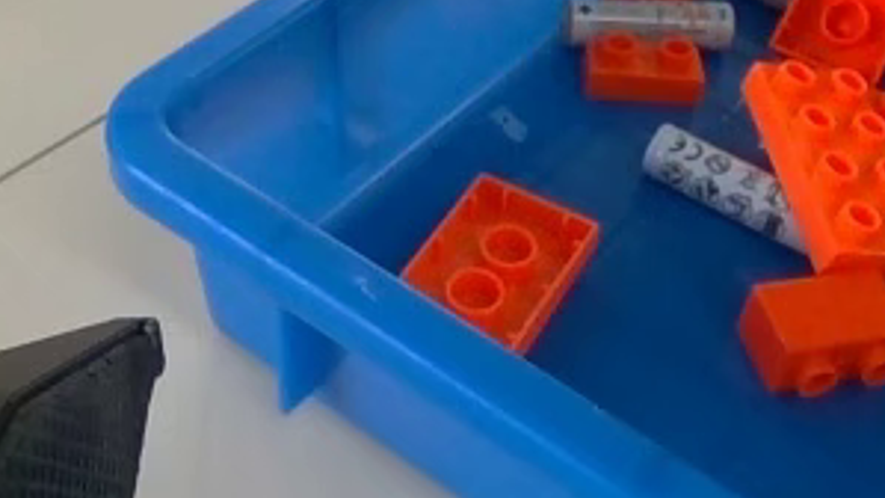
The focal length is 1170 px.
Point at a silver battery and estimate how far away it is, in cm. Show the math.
Position in the image: (702, 22)
Endpoints: (566, 21), (735, 25)
Size in the image = √((735 − 566)² + (25 − 21)²) = 169 px
Real size ≈ 4.5 cm
Distance = focal length × real size / size in the image = 1170 × 4.5 / 169 = 31.2 cm
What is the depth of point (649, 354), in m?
0.25
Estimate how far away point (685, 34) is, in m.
0.31
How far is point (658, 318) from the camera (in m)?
0.26
